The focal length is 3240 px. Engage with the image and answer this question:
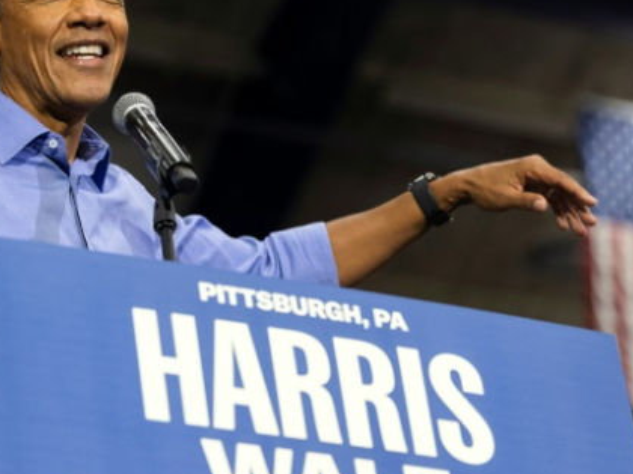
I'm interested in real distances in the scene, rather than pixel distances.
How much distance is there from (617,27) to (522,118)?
31.7ft

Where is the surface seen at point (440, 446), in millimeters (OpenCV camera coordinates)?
(108, 181, 2804)

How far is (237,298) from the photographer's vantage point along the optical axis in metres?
2.75

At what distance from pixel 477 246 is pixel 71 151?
15.3m

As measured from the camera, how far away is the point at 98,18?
3853mm

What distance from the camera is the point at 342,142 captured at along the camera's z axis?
15.8 metres

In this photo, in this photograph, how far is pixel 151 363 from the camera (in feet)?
8.62

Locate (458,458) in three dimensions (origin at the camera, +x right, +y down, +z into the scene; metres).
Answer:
(0.12, 0.19, 2.81)

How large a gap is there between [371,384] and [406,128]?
47.5 ft

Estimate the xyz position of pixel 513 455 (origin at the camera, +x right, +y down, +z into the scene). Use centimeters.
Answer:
(17, 19, 287)

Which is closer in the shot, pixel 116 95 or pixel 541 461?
pixel 541 461

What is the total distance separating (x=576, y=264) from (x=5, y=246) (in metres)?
16.3

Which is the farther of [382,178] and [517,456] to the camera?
[382,178]

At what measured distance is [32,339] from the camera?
8.37 feet

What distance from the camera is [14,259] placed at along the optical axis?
8.51ft

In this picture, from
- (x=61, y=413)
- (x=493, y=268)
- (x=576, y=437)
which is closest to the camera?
(x=61, y=413)

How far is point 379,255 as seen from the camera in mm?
4330

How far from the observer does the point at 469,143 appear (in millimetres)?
17576

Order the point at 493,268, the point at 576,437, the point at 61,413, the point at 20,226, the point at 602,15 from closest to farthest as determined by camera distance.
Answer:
1. the point at 61,413
2. the point at 576,437
3. the point at 20,226
4. the point at 602,15
5. the point at 493,268

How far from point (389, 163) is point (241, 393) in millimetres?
14793

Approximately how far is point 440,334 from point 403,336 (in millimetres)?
51

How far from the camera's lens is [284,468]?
263 cm

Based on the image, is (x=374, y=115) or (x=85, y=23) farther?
(x=374, y=115)
